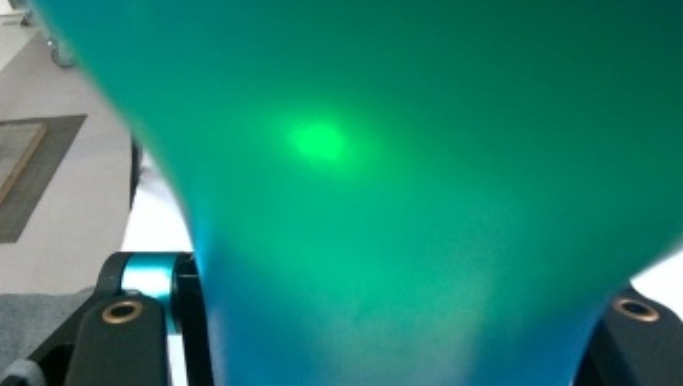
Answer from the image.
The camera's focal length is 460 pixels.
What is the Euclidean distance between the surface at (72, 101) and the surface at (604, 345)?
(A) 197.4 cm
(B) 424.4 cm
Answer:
A
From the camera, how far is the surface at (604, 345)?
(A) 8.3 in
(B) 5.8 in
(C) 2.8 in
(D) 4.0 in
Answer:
C
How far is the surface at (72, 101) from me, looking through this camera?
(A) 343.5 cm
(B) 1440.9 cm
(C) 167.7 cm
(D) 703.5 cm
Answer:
C
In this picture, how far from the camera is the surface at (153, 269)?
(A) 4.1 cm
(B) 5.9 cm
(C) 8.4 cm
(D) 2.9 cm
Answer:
C
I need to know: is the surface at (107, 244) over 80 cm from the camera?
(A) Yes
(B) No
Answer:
A
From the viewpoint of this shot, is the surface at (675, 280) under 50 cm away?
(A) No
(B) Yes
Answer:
B
